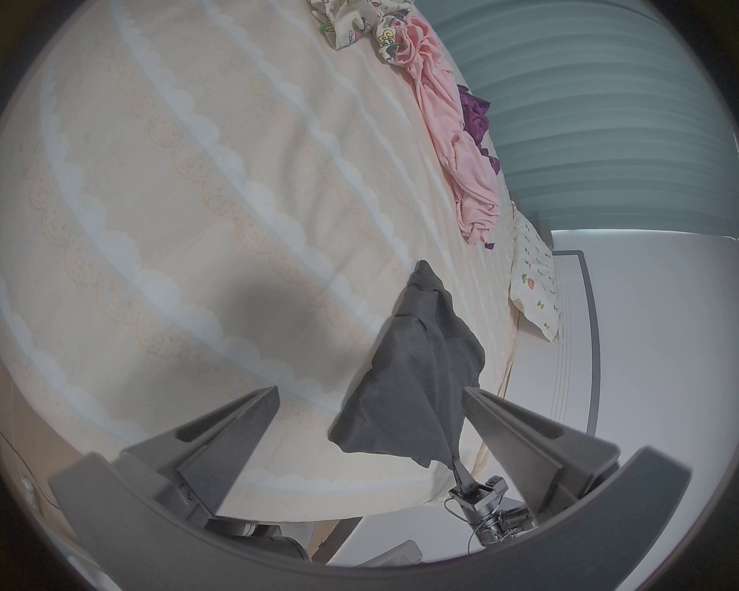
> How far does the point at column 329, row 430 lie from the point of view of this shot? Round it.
Around 14 cm
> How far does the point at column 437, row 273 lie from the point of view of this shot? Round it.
Around 26 cm
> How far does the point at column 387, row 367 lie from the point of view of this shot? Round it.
Around 16 cm
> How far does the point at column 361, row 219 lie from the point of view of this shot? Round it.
Around 16 cm
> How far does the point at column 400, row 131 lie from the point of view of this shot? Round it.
Around 20 cm
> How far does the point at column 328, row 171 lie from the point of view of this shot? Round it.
Around 14 cm
